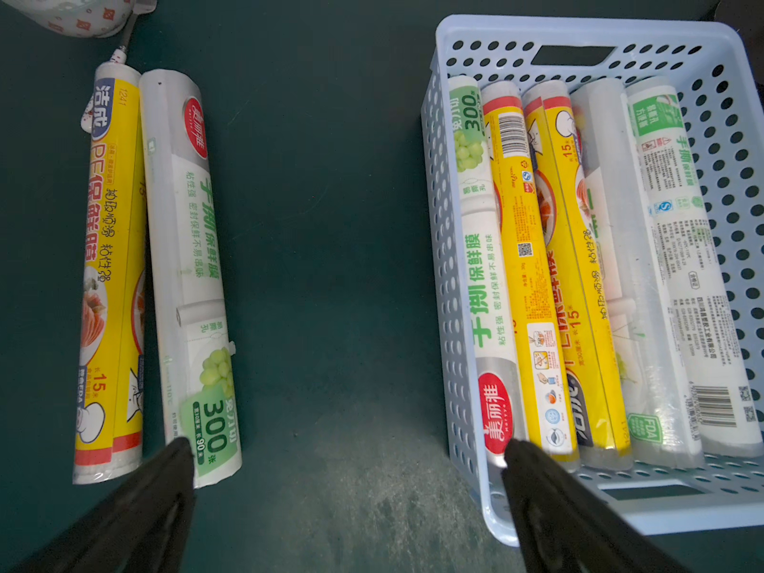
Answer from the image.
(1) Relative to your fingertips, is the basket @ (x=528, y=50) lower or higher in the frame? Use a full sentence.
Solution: In the frame, the basket @ (x=528, y=50) appears higher than the fingertips.
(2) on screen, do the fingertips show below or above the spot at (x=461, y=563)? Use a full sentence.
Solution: The fingertips appear above the spot at (x=461, y=563) in the 2D image.
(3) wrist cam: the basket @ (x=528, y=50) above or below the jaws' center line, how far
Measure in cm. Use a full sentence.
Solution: Seen from the wrist camera, the basket @ (x=528, y=50) sits off the gripper axis vertically, at 12.5 cm up.
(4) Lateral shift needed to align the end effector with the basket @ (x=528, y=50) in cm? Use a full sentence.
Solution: The sideways correction needed to align the end effector with the basket @ (x=528, y=50) is 14.5 cm to the right.
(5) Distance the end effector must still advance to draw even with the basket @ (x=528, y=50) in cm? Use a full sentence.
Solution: Measured along the approach axis, the fingertips are short of the basket @ (x=528, y=50) by 25.4 cm.
